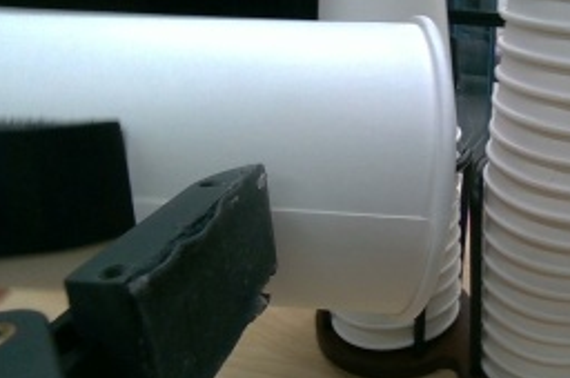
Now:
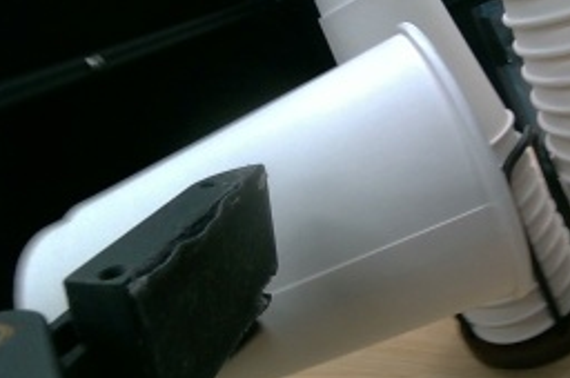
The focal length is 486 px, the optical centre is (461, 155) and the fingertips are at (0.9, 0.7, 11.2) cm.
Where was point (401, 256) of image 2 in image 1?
[315, 227]
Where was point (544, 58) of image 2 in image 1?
[520, 93]
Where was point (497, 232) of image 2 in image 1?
[421, 247]
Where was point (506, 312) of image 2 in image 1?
[373, 316]
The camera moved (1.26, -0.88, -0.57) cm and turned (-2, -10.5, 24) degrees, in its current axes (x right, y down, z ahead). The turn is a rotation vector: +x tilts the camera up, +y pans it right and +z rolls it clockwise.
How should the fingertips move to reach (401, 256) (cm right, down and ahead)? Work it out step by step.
Same point in image 1: (315, 227)
Lens distortion: small
Without the rotation = (315, 227) rotated by (2, 10.5, -24) degrees = (443, 241)
Disparity in x = 443 − 401 = 42 px
Pixels from centre = 443 − 461 = -18 px
Depth = (focal length × move right − pixels from centre × move ahead) ÷ disparity = (486 × 1.26 − (-18) × (-0.57)) ÷ 42 = (612.36 − 10.26) ÷ 42 = 602.1 ÷ 42 = 14.3 cm
Right of the camera = (x − centre x) × depth ÷ focal length = (401 − 461) × 14.3 ÷ 486 = -1.8 cm
Down from the camera = (y − centre y) × depth ÷ focal length = (256 − 155) × 14.3 ÷ 486 = 3.0 cm
Offset = (right, down, depth) − fingertips = (-1.8, 3.0, 14.3) − (0.9, 0.7, 11.2) = (-2.7, 2.3, 3.1) cm
Would the fingertips close on that exact spot? no
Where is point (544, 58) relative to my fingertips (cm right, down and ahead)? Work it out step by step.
Same point in image 1: (520, 93)
Lens distortion: small
Without the rotation = (520, 93) rotated by (2, 10.5, -24) degrees = (576, 35)
Disparity in x = 576 − 544 = 32 px
Pixels from centre = 576 − 461 = 115 px
Depth = (focal length × move right − pixels from centre × move ahead) ÷ disparity = (486 × 1.26 − 115 × (-0.57)) ÷ 32 = (612.36 − (-65.55)) ÷ 32 = 677.91 ÷ 32 = 21.2 cm
Right of the camera = (x − centre x) × depth ÷ focal length = (544 − 461) × 21.2 ÷ 486 = 3.6 cm
Down from the camera = (y − centre y) × depth ÷ focal length = (58 − 155) × 21.2 ÷ 486 = -4.2 cm
Offset = (right, down, depth) − fingertips = (3.6, -4.2, 21.2) − (0.9, 0.7, 11.2) = (2.7, -4.9, 10.0) cm
Would the fingertips close on that exact spot? no
